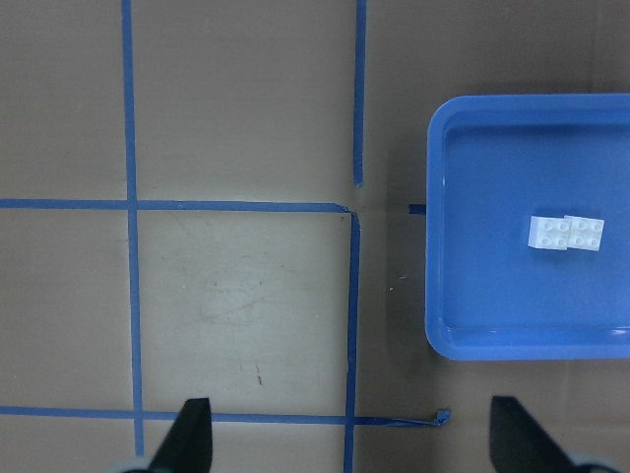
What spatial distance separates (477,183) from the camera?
0.477m

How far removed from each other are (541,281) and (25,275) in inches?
22.15

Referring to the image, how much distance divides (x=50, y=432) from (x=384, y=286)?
0.418 m

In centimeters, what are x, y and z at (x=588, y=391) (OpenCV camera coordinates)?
(30.0, 17.0, 50.5)

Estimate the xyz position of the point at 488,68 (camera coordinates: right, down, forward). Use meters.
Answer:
(0.174, -0.173, 0.464)

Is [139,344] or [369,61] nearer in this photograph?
[369,61]

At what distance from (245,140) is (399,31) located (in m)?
0.191

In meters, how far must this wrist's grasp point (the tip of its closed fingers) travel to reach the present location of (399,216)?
0.343

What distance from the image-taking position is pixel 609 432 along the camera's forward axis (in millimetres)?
511

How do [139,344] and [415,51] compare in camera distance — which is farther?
[139,344]

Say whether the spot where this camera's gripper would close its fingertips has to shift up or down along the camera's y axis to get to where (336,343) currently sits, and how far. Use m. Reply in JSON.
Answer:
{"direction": "down", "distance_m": 0.058}

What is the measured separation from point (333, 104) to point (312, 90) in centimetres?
2.6

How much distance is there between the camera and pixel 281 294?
0.499 meters

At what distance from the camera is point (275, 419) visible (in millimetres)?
517

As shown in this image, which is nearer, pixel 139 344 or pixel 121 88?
pixel 121 88

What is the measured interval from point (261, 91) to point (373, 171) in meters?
0.143

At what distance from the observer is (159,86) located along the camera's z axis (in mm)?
473

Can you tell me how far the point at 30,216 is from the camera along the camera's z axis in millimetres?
493

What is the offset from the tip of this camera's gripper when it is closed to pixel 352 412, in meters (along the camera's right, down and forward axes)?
(0.027, 0.138, 0.353)

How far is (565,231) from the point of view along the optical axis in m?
0.462

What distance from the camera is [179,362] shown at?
0.510 metres

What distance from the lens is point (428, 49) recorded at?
46.3 centimetres

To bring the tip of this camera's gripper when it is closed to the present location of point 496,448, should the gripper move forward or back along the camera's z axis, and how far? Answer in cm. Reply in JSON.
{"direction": "back", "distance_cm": 2.0}

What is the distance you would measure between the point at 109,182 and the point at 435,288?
14.13 inches

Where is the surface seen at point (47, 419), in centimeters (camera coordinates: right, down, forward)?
(-31.0, 20.8, 52.2)
